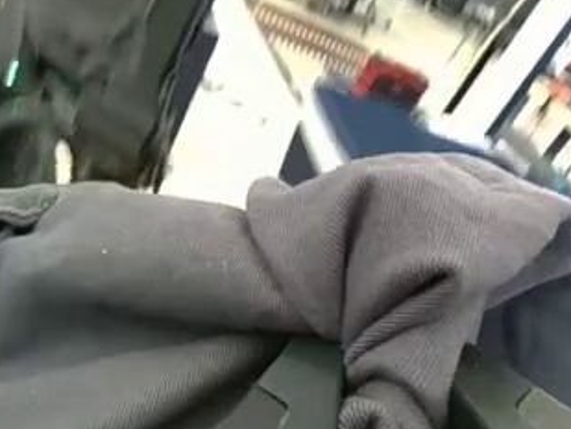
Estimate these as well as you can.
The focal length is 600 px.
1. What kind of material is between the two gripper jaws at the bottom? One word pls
Fabric
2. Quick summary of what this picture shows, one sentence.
A close-up of bunched grey ribbed cloth at the gripper's dark jaws, with a dark garment at the upper left and a blurry, tilted room with blue and red items behind.
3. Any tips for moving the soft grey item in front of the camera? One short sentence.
Grip a thick fold and lift slowly so it doesn't slip or snag.
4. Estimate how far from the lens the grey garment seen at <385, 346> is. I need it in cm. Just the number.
7.9
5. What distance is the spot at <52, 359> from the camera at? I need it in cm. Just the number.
10.4
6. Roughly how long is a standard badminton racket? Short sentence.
A standard badminton racket is about 67 cm long.
